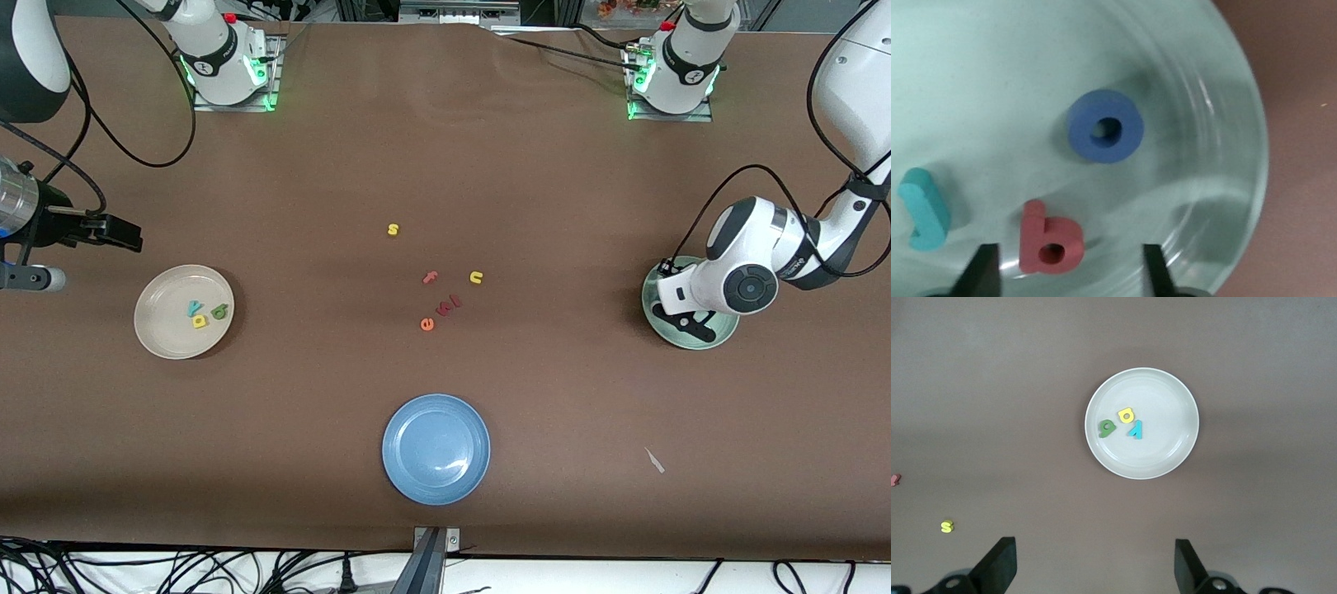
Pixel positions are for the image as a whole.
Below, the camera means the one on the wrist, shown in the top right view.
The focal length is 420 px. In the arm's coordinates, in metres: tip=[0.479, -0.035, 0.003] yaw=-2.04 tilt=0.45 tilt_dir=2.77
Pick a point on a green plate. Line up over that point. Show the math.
Green plate: at (911, 38)
Going straight down, the gripper lands at: (1070, 264)
Offset right in the picture ≈ -0.042 m
Offset up in the picture ≈ 0.094 m
Picture right, in the arm's axes = (cos(yaw), sin(yaw)) = (cos(-2.04), sin(-2.04)) = (-0.452, -0.892)
Picture up, in the arm's axes = (-sin(yaw), cos(yaw)) = (0.892, -0.452)
Move = offset right × picture right + offset up × picture up = -0.042 × (-0.452, -0.892) + 0.094 × (0.892, -0.452) = (0.103, -0.005) m
Target = tip + move = (0.479, -0.035) + (0.103, -0.005) = (0.582, -0.040) m
Distance to move = √(0.103² + (-0.005)²) = 0.103 m
Lined up to begin with (within 0.02 m)? 0.103 ≥ 0.02, so no
